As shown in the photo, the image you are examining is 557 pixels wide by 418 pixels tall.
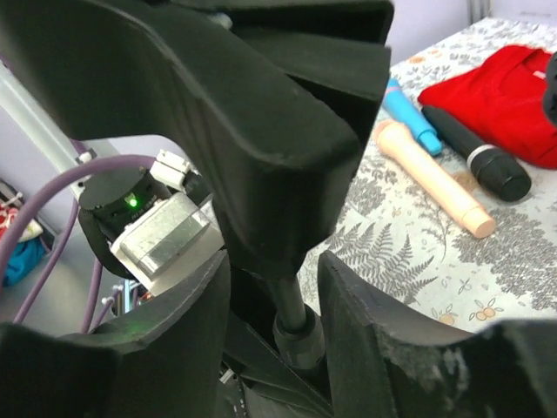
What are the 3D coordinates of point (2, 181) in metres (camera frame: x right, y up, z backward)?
(-0.507, 0.050, -0.679)

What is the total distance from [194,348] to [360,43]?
0.232ft

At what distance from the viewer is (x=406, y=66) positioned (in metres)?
0.75

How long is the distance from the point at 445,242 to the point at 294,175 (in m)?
0.41

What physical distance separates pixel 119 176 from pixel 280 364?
0.16 meters

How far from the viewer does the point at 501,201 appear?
1.387 ft

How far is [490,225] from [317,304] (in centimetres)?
19.7

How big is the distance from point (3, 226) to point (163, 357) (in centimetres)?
77.7

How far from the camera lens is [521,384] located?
0.03m

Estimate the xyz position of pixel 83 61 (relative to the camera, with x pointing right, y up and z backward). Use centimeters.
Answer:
(-3.4, 2.6, -6.6)

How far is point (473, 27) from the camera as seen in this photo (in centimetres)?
77.1

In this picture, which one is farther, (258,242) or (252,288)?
(252,288)

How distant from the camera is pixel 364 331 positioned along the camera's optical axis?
0.07 meters

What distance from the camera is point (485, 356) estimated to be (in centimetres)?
3.5

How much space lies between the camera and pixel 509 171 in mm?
401

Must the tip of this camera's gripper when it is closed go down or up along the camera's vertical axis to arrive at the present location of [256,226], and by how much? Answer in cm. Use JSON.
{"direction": "up", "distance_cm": 1.7}

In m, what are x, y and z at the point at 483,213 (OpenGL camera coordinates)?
(0.210, -0.005, -0.386)

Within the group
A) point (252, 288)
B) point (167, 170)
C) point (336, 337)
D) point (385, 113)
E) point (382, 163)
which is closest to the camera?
point (336, 337)

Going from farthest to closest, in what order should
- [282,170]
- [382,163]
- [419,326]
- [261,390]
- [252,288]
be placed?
1. [382,163]
2. [261,390]
3. [252,288]
4. [419,326]
5. [282,170]

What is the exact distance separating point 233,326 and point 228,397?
7.42 inches

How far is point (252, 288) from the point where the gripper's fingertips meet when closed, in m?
0.08

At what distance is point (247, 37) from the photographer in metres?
0.07

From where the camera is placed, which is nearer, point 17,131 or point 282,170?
point 282,170

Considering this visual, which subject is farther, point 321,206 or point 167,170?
point 167,170

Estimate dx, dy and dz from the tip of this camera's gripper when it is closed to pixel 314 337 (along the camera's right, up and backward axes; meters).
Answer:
(0.019, -0.039, -0.022)

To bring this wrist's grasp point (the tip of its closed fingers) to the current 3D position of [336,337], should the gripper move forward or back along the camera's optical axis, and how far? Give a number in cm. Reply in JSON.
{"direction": "back", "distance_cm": 5.3}

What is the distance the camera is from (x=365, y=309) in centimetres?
8.6
